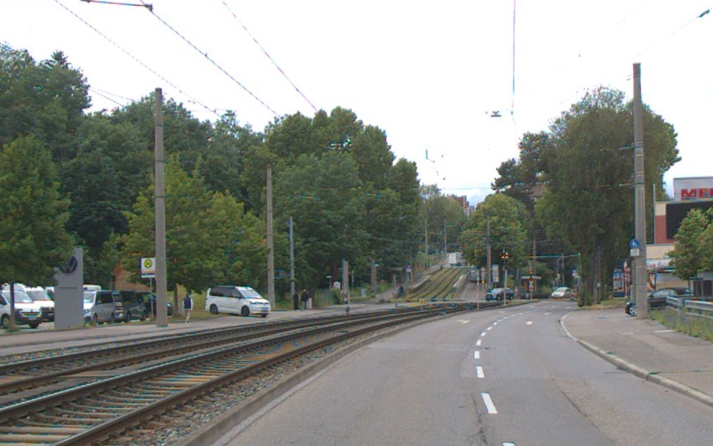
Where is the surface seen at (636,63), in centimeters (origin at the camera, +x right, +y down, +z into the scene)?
(1286, -701, 5396)

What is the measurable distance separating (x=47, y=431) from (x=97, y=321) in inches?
1754

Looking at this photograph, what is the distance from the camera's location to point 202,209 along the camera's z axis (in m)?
74.3

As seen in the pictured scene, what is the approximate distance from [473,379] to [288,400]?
5.39m

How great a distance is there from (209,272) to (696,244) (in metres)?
30.4

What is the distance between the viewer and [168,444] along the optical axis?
36.3 feet

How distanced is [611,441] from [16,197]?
136ft

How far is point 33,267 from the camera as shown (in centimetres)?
5259

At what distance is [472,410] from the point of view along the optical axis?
50.6ft

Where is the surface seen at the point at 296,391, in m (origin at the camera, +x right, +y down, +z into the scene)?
(-0.89, 2.39, 17.46)

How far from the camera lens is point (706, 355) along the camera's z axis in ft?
81.7

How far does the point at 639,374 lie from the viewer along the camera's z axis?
22160 millimetres

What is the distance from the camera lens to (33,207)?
49857 millimetres

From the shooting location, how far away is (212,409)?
1475cm

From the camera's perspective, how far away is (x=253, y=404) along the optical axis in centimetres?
1425

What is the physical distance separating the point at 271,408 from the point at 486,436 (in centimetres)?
336

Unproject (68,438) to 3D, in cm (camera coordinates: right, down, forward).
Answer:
(-298, 213, 1225)
